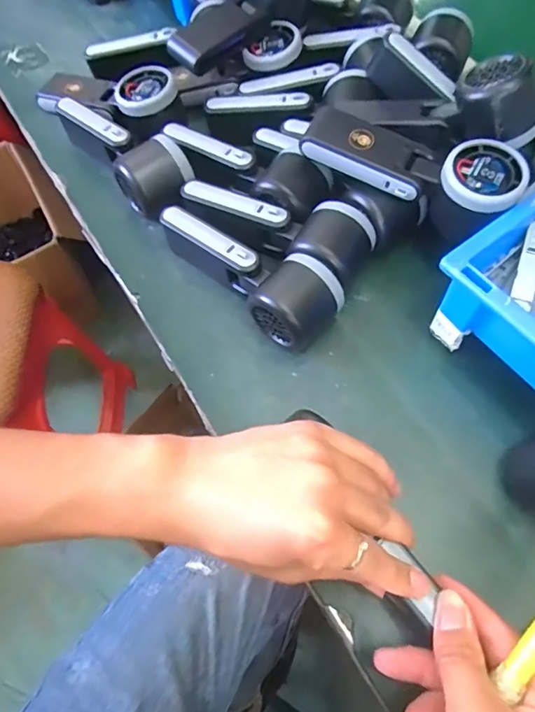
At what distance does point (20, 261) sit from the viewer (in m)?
0.965

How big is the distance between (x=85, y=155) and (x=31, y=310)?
334 mm

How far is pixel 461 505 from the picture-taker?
1.163 ft

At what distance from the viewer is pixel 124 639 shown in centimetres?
46.2

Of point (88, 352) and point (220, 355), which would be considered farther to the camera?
point (88, 352)

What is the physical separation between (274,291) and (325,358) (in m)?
0.068

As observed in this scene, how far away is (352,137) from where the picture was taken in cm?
39.4

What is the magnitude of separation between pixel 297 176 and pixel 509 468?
0.916 ft

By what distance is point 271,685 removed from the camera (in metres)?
0.810

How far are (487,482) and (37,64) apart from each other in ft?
2.068

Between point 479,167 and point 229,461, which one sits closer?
point 229,461

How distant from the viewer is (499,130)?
38.5 cm

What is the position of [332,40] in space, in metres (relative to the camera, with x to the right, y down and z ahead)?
(0.066, -0.324, 0.523)

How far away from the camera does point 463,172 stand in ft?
1.202

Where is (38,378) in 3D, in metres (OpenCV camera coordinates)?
(-0.354, 0.034, 0.785)

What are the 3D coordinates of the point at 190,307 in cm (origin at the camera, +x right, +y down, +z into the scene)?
(-6.4, -4.1, 42.7)

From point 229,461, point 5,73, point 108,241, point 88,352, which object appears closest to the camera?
point 229,461

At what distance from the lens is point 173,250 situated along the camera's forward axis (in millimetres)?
459

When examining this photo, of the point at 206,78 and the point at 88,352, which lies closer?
the point at 206,78

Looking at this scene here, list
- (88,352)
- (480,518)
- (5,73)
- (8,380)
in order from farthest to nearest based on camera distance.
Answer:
(88,352) → (8,380) → (5,73) → (480,518)

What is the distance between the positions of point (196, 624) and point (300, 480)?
0.288 metres

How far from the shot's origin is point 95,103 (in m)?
0.499

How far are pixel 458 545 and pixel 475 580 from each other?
0.076ft
